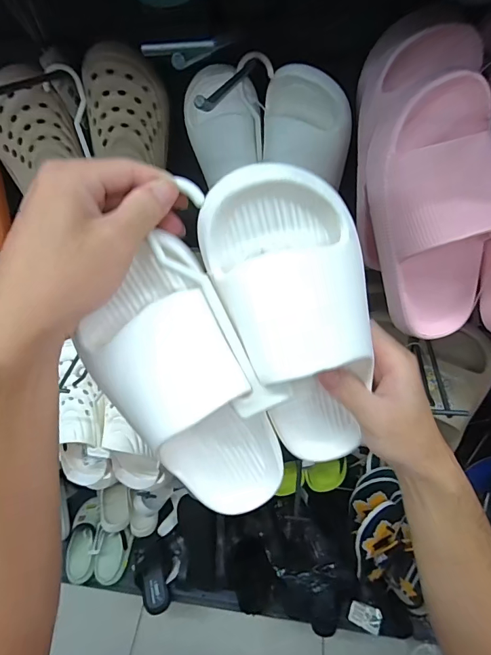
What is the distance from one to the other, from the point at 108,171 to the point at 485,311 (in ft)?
1.21

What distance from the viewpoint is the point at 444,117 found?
0.35m

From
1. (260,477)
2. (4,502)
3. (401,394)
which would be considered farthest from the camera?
(260,477)

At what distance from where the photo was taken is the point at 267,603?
4.123 feet

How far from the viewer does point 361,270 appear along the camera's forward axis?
0.913 feet

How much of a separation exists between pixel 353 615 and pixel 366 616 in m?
0.04

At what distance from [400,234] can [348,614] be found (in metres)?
1.33

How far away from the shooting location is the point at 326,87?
1.488 feet

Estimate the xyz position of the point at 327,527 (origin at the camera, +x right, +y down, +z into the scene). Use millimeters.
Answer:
(250, 609, 1204)

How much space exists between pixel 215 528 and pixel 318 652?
22.00 inches

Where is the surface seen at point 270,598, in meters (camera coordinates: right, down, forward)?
(0.081, 0.863, 1.263)

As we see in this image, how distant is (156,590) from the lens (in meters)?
1.31

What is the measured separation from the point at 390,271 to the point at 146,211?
0.832 ft

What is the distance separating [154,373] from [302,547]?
1280 millimetres

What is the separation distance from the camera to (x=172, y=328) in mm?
261

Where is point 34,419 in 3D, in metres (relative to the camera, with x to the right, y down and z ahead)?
(-0.119, 0.052, 0.223)

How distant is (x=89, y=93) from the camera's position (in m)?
0.52

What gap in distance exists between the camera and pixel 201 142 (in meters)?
0.55

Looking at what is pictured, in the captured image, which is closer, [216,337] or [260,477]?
[216,337]

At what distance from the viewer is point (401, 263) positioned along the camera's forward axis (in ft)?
1.22

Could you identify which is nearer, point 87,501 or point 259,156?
point 259,156

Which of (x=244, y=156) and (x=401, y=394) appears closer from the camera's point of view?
(x=401, y=394)

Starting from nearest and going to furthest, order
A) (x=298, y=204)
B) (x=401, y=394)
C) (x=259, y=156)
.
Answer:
(x=298, y=204) < (x=401, y=394) < (x=259, y=156)
